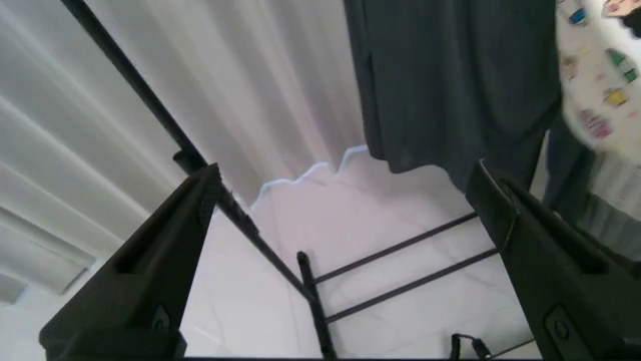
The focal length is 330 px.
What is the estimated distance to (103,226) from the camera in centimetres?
132.9

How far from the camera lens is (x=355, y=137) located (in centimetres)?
144.8

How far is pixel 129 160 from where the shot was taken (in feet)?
3.981

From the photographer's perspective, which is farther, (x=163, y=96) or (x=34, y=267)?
(x=34, y=267)

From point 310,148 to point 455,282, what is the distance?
770 mm

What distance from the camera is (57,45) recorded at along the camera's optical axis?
2.879 ft

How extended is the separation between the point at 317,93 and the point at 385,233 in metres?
0.580

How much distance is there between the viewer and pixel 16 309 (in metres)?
1.467

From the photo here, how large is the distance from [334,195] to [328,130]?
0.272 meters

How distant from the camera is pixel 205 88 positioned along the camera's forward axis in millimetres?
1102

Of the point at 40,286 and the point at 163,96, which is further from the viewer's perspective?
the point at 40,286

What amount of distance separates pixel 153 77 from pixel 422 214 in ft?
3.358

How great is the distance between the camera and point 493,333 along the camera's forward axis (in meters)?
0.910

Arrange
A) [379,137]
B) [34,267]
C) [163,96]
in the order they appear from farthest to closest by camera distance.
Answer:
[34,267]
[163,96]
[379,137]

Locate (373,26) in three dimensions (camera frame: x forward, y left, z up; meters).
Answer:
(0.625, -0.104, 0.307)

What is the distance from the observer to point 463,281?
3.345 feet

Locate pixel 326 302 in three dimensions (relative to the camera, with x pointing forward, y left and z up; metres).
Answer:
(1.103, -0.024, -0.396)

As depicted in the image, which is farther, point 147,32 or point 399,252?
point 399,252

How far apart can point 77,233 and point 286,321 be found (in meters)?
0.953

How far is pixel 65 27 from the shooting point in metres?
0.854

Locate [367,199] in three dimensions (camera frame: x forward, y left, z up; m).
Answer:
(1.334, -0.196, -0.057)

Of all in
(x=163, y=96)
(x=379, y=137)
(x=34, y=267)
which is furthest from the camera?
(x=34, y=267)

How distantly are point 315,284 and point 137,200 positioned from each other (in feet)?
2.603
